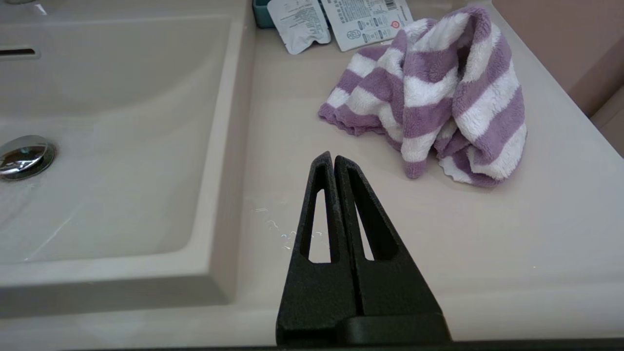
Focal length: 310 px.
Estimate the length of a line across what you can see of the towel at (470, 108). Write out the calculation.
Actual size ≈ 17.3 cm
Edges: (378, 46), (524, 145)
Size in pixels = √((524 - 378)² + (145 - 46)²) = 176 px
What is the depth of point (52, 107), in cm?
44.2
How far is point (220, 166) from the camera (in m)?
0.253
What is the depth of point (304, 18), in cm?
41.6
